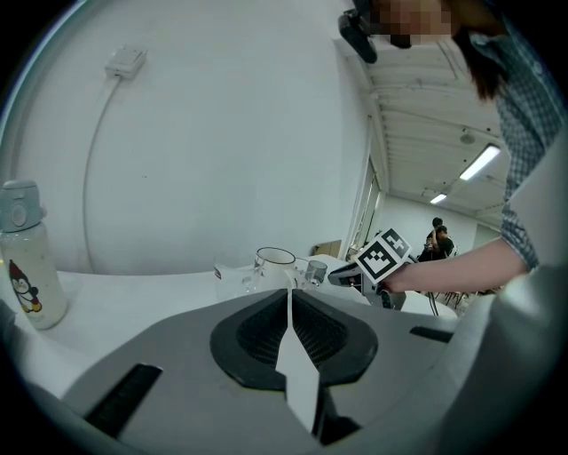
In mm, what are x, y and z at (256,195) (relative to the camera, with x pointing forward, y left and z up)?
(497, 110, 114)

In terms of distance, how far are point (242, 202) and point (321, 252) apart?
0.76 meters

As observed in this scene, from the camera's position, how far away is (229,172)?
0.40 meters

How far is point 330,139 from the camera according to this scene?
2.508ft

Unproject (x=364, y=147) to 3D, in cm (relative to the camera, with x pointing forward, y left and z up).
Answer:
(139.7, -98.2, 97.8)

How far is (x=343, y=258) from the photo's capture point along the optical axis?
163.0 centimetres

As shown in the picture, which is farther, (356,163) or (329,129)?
(356,163)

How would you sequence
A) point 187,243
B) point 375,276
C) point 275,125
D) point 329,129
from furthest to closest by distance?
point 329,129 > point 275,125 > point 187,243 > point 375,276

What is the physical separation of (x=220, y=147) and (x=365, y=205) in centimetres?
331.3

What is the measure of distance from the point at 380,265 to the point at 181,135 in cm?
54.4

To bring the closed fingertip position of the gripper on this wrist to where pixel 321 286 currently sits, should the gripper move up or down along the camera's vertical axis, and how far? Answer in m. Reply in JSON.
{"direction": "down", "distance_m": 0.117}

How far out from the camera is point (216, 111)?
0.979 feet

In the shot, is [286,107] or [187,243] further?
[286,107]

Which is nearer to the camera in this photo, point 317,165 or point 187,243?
point 187,243

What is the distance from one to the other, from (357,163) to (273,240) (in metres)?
1.29

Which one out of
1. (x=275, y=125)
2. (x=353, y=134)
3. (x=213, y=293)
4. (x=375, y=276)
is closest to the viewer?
(x=375, y=276)

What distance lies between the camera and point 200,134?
0.967 ft

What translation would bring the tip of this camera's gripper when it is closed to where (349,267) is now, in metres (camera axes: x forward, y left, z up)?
(0.187, -0.144, -0.046)

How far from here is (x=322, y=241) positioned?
41.65 inches

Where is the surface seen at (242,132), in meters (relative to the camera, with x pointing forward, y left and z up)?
(0.381, 0.143, 0.309)

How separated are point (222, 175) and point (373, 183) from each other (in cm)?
376.4

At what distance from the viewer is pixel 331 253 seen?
1.20m

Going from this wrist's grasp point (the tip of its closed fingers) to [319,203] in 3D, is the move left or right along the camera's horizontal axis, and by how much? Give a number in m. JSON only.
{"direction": "right", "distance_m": 0.208}

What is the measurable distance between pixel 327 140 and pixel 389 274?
84.3 cm

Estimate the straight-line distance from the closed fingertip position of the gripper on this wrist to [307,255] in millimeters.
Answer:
839

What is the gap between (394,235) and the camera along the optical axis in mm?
207

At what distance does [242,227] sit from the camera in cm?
49.0
